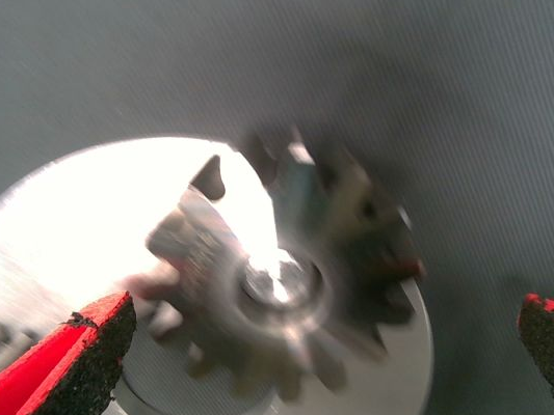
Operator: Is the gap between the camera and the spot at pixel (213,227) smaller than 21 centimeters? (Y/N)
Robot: Y
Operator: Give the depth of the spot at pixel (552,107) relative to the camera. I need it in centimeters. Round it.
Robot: 9 centimeters
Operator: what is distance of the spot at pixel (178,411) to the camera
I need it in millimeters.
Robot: 127 millimeters
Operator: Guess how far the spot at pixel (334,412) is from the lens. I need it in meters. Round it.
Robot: 0.12 meters
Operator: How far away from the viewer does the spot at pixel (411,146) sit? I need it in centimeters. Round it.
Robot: 10 centimeters
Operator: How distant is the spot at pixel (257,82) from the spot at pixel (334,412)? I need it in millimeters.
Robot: 98 millimeters
